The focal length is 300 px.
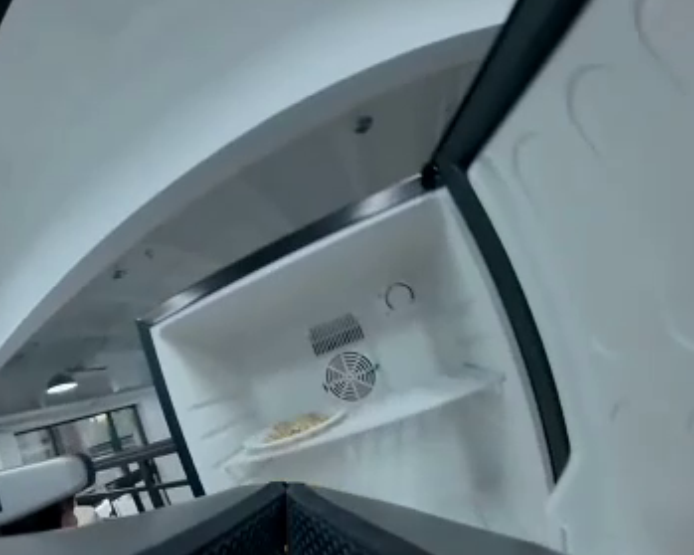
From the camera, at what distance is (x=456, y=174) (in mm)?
253

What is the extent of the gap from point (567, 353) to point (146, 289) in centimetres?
469.3

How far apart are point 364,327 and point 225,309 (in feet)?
0.781

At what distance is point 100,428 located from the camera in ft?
14.418

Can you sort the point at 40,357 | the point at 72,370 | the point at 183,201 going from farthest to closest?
the point at 72,370 → the point at 40,357 → the point at 183,201

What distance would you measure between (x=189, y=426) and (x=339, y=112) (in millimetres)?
1504

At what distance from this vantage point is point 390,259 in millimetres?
433

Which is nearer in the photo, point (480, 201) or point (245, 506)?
point (245, 506)

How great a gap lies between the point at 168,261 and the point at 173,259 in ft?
0.279

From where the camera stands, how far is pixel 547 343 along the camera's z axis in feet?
0.684

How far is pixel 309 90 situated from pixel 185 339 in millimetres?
1304

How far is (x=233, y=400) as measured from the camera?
41.7 centimetres

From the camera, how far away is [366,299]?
506mm

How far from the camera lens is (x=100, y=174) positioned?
4.875 ft

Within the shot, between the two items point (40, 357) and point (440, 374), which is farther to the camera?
point (40, 357)

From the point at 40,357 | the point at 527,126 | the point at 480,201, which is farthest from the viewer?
the point at 40,357

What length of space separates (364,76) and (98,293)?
4.012 meters

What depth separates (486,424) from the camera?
1.307ft

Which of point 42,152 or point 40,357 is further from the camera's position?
point 40,357

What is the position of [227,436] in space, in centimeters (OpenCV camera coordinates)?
(-16.4, 22.1, 35.8)

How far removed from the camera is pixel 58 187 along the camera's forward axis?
1576mm

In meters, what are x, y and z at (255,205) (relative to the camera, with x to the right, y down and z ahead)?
(-1.057, -0.877, 3.503)

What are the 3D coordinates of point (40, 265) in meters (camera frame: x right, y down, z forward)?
(-2.122, -0.205, 1.500)
